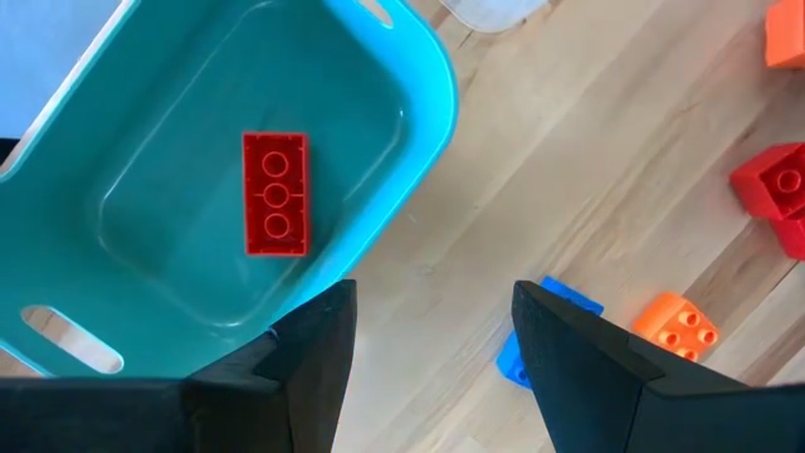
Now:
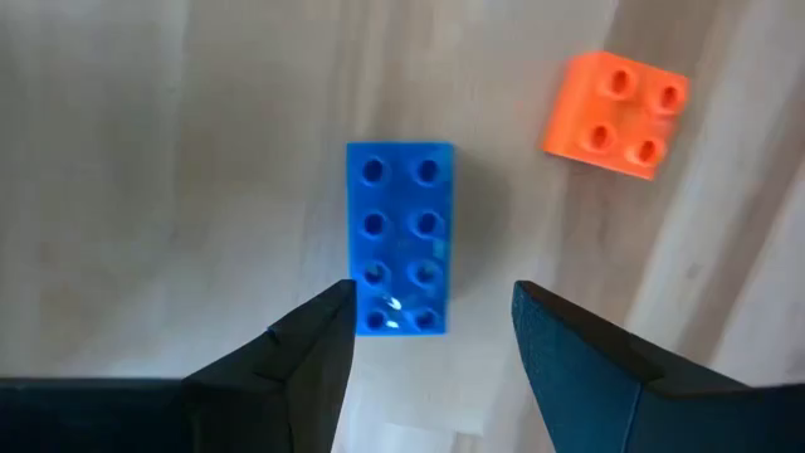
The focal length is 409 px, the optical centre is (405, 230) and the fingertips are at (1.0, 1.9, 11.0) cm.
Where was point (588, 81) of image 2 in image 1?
[676, 311]
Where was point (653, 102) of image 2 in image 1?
[701, 335]
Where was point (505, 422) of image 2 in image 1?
out of view
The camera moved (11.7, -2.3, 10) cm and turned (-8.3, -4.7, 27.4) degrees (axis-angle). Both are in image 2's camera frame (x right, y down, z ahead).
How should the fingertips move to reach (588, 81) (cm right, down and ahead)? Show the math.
In image 1: (676, 311)
Lens distortion: small
Corrected for the turn = (676, 311) rotated by (8.3, 4.7, -27.4) degrees = (721, 106)
Shift in x = 721 - 588 = 133 px
Pixels from centre = 721 - 405 = 316 px
Depth = (focal length * move right - pixels from centre * move ahead) / shift = (409 * 11.7 - 316 * 10) / 133 = (4785.3 - 3160) / 133 = 1625.3 / 133 = 12.2 cm
Right of the camera = (x - centre x) * depth / focal length = (588 - 405) * 12.2 / 409 = 5.5 cm
Down from the camera = (y - centre y) * depth / focal length = (81 - 230) * 12.2 / 409 = -4.4 cm
From the fingertips = (right, down, depth) - fingertips = (5.5, -4.4, 12.2) - (1.0, 1.9, 11.0) = (4.5, -6.3, 1.2) cm
Is that point where the fingertips would close? no
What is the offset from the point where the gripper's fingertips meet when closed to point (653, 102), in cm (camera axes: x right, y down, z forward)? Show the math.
In image 1: (701, 335)
Lens distortion: small
Corrected for the turn = (701, 335) rotated by (8.3, 4.7, -27.4) degrees = (756, 116)
Shift in x = 756 - 653 = 103 px
Pixels from centre = 756 - 405 = 351 px
Depth = (focal length * move right - pixels from centre * move ahead) / shift = (409 * 11.7 - 351 * 10) / 103 = (4785.3 - 3510) / 103 = 1275.3 / 103 = 12.4 cm
Right of the camera = (x - centre x) * depth / focal length = (653 - 405) * 12.4 / 409 = 7.5 cm
Down from the camera = (y - centre y) * depth / focal length = (102 - 230) * 12.4 / 409 = -3.9 cm
From the fingertips = (right, down, depth) - fingertips = (7.5, -3.9, 12.4) - (1.0, 1.9, 11.0) = (6.5, -5.8, 1.4) cm
Is that point where the fingertips would close? no
